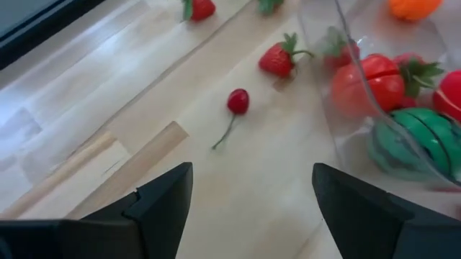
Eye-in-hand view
> Would a gripper moving from the red tomato located at [364, 82] to the cherry located at [238, 101] need to go rightward in the frame?
A) no
B) yes
A
> If a vertical crop line were drawn between the striped green melon located at [413, 140] and the strawberry located at [277, 61], which side, left or right, should you keep to retain the striped green melon located at [413, 140]?
A) right
B) left
A
> Going to the red tomato located at [364, 82] after the cherry located at [238, 101], would the gripper head left or right?
A) right
B) left
A
> To grab the striped green melon located at [413, 140], should the operator jog the gripper to the left or right, as seen in the camera image?
A) left
B) right
B
